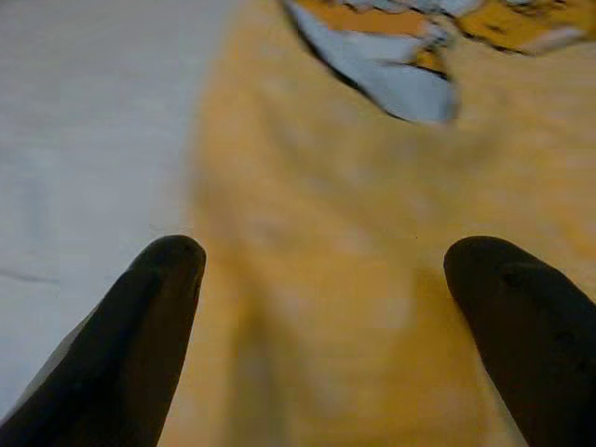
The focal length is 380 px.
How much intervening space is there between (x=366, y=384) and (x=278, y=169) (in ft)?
0.301

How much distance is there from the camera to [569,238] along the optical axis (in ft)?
0.525

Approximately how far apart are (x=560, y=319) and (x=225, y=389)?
0.089 metres

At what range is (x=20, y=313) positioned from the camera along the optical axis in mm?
192

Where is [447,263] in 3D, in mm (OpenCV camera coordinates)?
(41, 11, 103)

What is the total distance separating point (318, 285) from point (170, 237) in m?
0.048

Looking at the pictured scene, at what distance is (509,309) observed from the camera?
0.251 feet

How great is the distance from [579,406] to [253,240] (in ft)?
0.322

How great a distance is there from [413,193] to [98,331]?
0.455 feet

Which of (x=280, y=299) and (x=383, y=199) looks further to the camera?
(x=383, y=199)

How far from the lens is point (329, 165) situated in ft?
0.552

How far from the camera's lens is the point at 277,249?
131mm

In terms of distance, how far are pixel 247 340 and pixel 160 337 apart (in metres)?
0.049

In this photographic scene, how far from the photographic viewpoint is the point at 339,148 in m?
0.180

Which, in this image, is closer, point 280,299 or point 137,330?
point 137,330

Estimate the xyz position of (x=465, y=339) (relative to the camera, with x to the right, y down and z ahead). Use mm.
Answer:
(43, 30, 96)

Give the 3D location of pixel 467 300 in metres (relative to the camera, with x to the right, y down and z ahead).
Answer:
(0.043, 0.020, 0.094)

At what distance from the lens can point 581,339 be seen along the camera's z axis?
61 millimetres

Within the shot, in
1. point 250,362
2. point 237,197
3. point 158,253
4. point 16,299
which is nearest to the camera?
point 158,253

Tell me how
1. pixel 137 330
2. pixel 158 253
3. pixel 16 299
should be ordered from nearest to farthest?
pixel 137 330
pixel 158 253
pixel 16 299

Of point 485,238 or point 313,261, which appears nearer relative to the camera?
point 485,238

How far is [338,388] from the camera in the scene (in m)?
0.104

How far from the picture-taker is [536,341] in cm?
7.0
